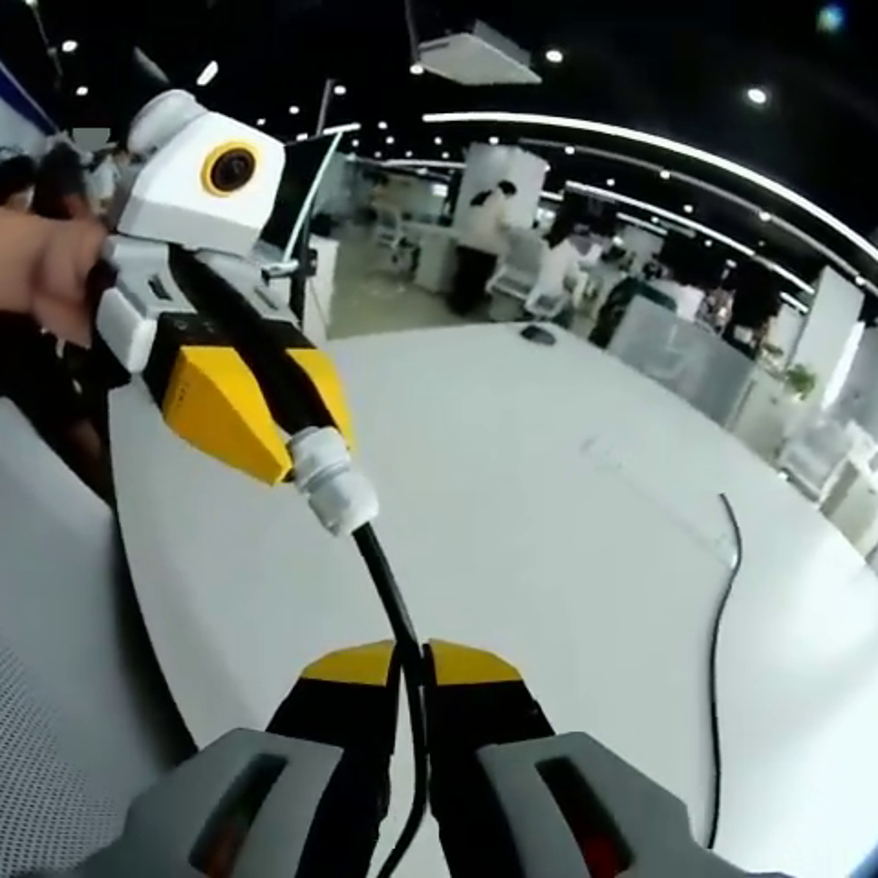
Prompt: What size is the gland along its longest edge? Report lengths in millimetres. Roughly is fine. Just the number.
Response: 33

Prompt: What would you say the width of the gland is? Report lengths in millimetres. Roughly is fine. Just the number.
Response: 17

